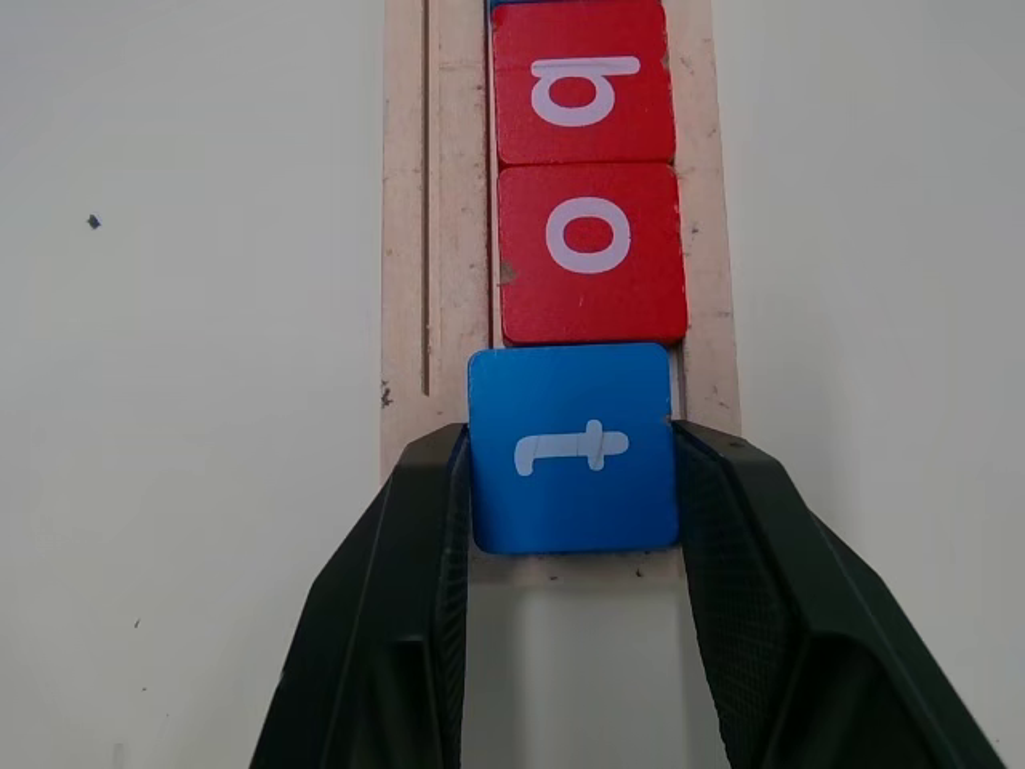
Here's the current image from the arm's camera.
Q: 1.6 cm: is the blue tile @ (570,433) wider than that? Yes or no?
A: yes
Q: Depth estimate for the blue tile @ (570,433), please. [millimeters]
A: It's 92 mm away.
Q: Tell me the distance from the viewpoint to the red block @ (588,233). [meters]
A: Around 0.103 m.
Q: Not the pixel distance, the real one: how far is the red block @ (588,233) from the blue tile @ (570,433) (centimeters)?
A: Around 3.4 cm, point to point.
